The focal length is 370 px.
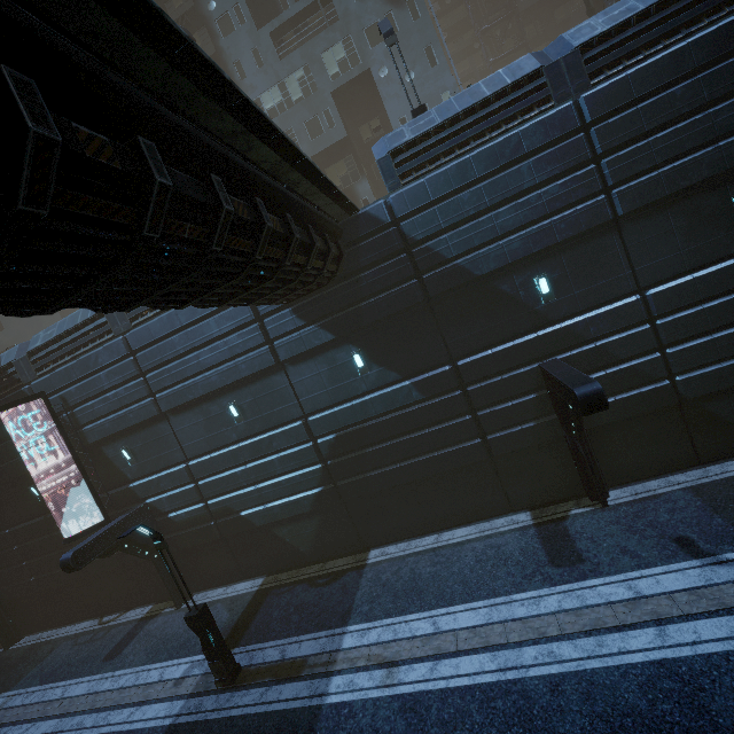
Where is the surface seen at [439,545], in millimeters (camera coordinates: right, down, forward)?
(2635, 6454, 13281)

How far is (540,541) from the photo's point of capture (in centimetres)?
1145

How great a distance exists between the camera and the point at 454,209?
11.7m

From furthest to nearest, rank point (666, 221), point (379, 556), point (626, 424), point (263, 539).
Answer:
point (263, 539) → point (379, 556) → point (626, 424) → point (666, 221)

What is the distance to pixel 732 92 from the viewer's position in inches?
386

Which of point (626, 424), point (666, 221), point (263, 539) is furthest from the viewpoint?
point (263, 539)

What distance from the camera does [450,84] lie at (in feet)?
77.2

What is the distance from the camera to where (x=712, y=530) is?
30.9 feet

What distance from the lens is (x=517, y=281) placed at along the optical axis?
11914 millimetres

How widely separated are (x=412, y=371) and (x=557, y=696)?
896cm

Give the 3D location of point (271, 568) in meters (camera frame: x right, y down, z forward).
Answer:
(-4.20, 8.83, 16.09)

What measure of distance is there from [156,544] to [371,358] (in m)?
8.78

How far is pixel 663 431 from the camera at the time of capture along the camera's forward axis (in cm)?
1183

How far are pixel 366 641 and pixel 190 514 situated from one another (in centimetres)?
971

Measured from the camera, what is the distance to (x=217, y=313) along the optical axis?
14375mm

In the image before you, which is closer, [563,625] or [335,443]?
[563,625]

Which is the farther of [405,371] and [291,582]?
[291,582]

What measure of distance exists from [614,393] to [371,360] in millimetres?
8103

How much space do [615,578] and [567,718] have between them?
3638mm

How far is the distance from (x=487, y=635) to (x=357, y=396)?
8147 millimetres

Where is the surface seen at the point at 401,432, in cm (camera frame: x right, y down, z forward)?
(129, 242, 1348)

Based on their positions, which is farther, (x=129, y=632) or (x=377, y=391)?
(x=129, y=632)

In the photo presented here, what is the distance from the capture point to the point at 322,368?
1388cm
